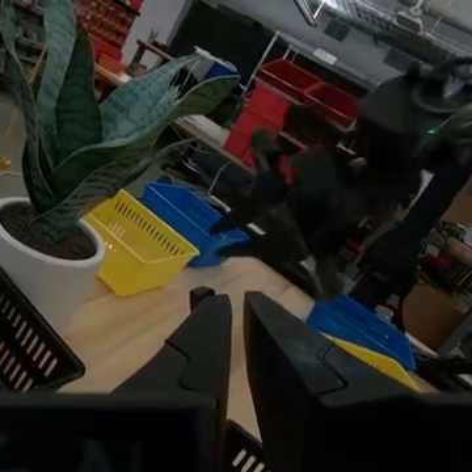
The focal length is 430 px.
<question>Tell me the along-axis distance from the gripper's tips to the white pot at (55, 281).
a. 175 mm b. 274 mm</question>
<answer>a. 175 mm</answer>
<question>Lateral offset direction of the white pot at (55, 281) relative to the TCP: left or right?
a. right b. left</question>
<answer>b. left</answer>
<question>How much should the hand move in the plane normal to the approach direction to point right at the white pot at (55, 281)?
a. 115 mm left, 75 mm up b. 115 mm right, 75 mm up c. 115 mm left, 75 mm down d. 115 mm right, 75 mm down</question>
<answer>c. 115 mm left, 75 mm down</answer>
